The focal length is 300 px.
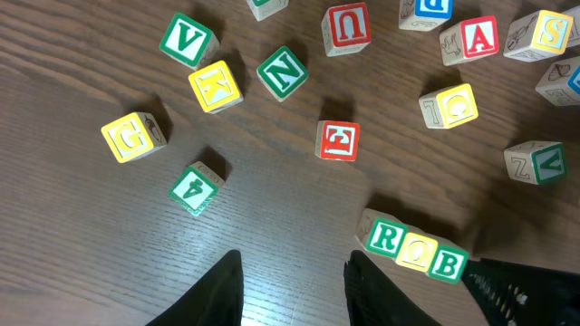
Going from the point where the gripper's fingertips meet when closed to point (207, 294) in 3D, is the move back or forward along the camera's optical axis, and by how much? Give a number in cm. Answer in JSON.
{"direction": "back", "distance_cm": 3.0}

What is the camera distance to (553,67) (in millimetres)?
263

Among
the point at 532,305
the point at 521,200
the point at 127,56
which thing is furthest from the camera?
the point at 521,200

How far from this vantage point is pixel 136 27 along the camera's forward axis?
240 mm

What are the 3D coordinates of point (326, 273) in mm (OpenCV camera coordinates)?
(32, 105, 278)

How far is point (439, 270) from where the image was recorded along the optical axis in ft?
0.825

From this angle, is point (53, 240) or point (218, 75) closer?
point (218, 75)

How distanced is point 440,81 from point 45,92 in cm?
33.9

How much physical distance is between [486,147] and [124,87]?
32.7cm

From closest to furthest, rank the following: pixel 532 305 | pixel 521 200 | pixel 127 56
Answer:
pixel 532 305, pixel 127 56, pixel 521 200

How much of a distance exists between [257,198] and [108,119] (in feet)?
0.471

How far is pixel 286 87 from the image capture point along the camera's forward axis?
224 mm

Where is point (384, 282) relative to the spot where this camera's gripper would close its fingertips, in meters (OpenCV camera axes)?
(0.024, -0.005, -0.023)

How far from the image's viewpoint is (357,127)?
0.761ft

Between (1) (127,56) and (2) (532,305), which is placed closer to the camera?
(2) (532,305)

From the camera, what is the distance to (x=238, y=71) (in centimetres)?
25.0

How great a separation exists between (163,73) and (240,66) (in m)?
0.065

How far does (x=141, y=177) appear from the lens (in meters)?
0.255

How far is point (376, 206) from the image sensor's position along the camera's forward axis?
0.273 meters

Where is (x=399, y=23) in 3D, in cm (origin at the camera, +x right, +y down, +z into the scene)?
(9.2, -12.0, 25.3)

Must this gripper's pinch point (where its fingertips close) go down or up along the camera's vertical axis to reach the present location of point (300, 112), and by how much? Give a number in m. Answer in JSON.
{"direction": "up", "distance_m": 0.078}

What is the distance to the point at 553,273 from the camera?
0.211 meters

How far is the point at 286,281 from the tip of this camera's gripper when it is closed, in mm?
196

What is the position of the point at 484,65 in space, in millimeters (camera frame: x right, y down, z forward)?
(174, -89, 264)

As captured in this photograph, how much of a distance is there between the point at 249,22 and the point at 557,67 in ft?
0.896

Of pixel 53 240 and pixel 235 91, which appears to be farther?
pixel 53 240
